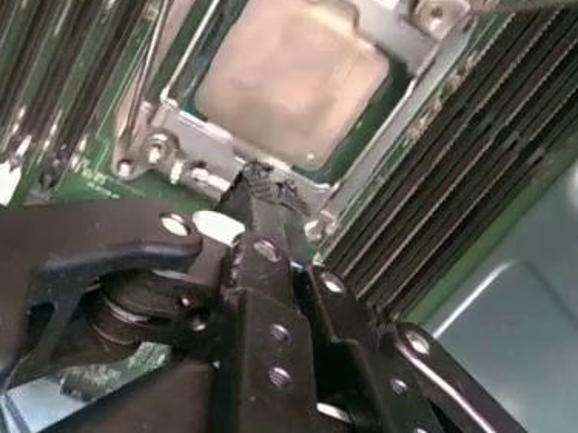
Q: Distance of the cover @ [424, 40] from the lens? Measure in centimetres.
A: 17.0 cm
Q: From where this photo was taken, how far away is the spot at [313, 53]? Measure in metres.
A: 0.166 m
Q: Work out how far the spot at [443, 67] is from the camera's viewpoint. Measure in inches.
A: 7.0 in
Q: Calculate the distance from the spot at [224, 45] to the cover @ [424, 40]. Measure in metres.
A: 0.053 m
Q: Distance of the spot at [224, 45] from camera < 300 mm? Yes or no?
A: yes
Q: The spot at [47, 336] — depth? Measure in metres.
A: 0.091 m
